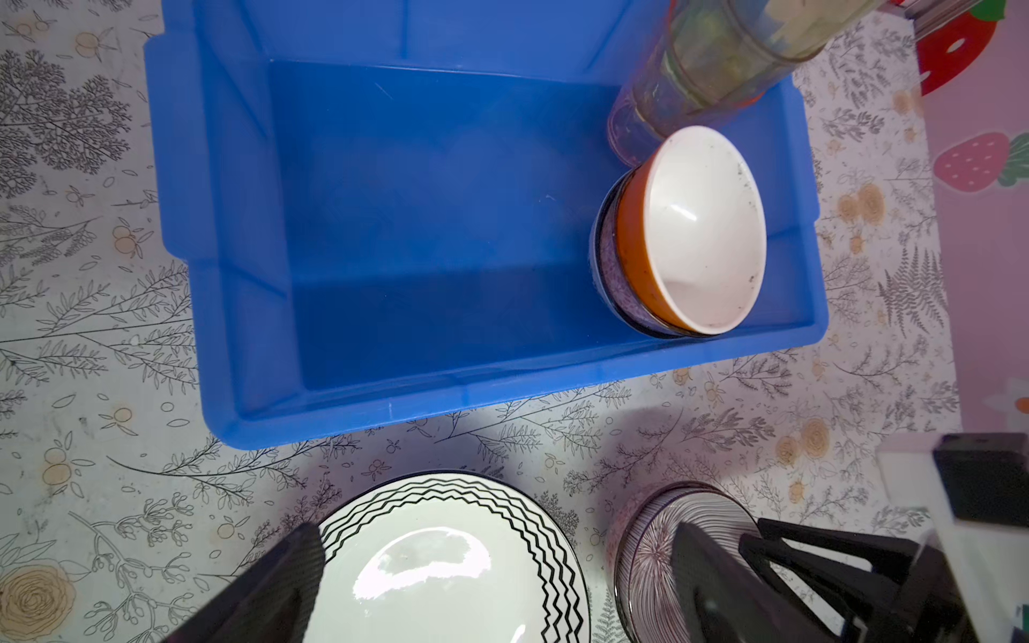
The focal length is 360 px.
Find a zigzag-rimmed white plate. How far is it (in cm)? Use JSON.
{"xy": [452, 563], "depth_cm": 25.3}
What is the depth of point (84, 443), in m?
0.213
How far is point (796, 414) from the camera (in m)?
0.364
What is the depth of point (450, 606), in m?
0.253
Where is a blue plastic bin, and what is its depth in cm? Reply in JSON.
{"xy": [387, 164], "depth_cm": 26.4}
